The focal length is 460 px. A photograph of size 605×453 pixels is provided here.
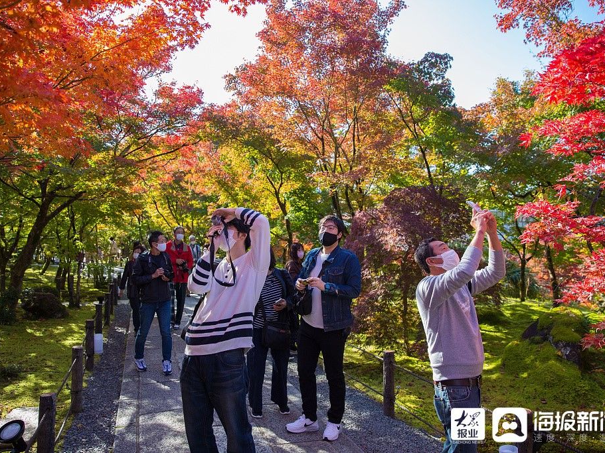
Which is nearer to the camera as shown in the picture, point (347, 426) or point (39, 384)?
point (347, 426)

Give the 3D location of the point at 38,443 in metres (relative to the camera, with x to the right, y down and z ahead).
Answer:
(-2.02, 1.66, 3.51)

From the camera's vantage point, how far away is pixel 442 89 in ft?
38.4

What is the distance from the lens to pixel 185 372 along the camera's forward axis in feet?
9.50

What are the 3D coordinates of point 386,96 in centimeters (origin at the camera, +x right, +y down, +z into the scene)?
(238, -367, 1309)

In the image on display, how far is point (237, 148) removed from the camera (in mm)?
14258

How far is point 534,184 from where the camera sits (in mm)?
13338

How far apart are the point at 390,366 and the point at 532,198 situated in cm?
1095

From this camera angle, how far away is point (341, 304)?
4.36m

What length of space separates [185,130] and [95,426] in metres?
8.92

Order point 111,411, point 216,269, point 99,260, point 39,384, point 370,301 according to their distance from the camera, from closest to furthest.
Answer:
point 216,269 → point 111,411 → point 39,384 → point 370,301 → point 99,260

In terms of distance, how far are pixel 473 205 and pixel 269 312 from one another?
2632mm

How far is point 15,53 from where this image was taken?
15.9 feet

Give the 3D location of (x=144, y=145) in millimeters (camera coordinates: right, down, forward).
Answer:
(-4216, -2161, 12276)

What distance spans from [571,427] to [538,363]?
214 centimetres

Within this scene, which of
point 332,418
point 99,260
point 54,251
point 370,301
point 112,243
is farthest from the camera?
point 112,243

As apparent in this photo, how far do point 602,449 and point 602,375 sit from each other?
8.77 feet

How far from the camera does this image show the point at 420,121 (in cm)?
1260

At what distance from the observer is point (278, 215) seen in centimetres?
1653

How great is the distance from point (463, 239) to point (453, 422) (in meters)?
6.74

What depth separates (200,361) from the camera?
2.86 metres

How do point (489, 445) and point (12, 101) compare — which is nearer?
point (12, 101)

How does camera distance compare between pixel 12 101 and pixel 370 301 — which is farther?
pixel 370 301
